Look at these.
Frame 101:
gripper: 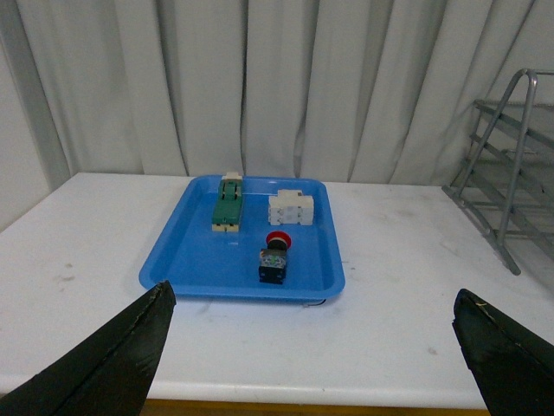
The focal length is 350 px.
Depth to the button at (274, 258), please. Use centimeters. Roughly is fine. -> 47 centimetres
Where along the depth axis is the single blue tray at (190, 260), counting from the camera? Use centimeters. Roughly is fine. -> 51 centimetres
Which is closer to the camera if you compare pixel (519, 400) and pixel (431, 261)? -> pixel (519, 400)
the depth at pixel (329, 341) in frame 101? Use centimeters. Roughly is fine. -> 39 centimetres
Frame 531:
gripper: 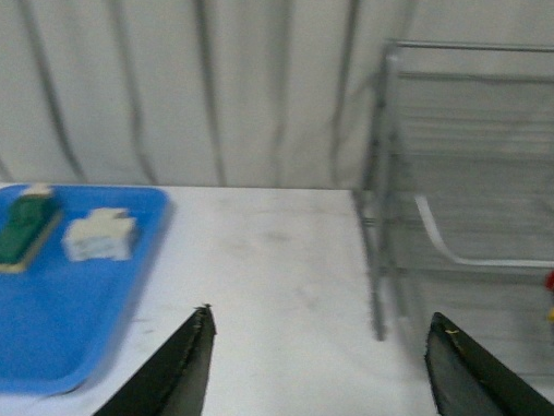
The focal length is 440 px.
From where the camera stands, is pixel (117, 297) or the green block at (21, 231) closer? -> pixel (117, 297)
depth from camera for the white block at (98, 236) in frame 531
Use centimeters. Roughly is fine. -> 54 centimetres
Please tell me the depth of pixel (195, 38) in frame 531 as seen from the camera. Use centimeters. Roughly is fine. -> 53 centimetres
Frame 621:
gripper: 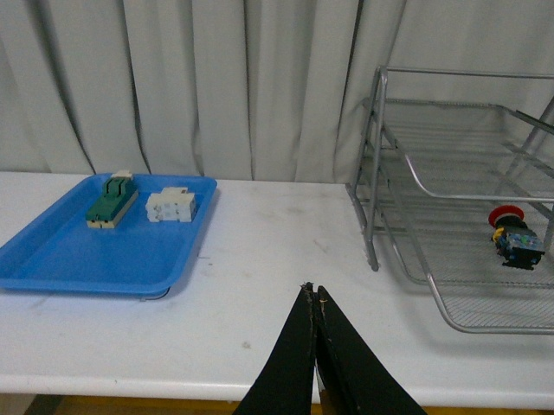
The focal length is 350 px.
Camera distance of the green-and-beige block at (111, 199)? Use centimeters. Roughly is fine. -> 61 centimetres
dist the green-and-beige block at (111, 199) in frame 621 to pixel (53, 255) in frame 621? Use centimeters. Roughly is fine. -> 13 centimetres
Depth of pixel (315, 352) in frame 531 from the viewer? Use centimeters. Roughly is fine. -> 44 centimetres
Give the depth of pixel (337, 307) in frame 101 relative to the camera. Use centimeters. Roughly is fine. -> 44 centimetres
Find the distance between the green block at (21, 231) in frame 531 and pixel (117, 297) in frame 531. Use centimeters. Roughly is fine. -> 20 centimetres
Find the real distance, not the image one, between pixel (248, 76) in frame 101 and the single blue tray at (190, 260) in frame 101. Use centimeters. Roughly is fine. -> 34 centimetres
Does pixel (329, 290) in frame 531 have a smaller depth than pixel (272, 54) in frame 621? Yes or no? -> yes
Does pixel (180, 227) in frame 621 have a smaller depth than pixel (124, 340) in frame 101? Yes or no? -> no
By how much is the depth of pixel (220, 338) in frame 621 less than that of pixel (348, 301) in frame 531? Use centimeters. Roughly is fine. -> 10 centimetres
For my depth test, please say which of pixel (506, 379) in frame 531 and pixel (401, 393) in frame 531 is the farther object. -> pixel (401, 393) in frame 531
